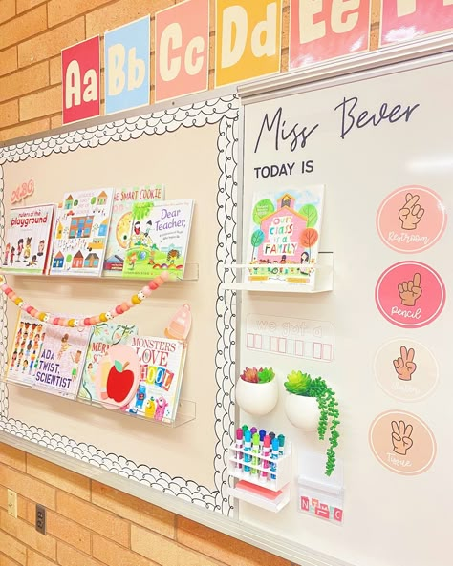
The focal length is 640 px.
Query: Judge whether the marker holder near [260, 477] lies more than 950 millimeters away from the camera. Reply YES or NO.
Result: YES
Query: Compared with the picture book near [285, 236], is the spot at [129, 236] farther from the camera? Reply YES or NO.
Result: YES
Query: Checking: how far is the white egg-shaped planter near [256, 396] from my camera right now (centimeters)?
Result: Roughly 179.5 centimeters from the viewpoint.
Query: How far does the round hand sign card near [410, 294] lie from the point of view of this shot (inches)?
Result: Looks like 64.7 inches.
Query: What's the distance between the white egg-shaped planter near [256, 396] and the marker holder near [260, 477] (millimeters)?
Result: Just about 230 millimeters.
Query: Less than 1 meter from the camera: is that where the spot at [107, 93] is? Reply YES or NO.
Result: NO
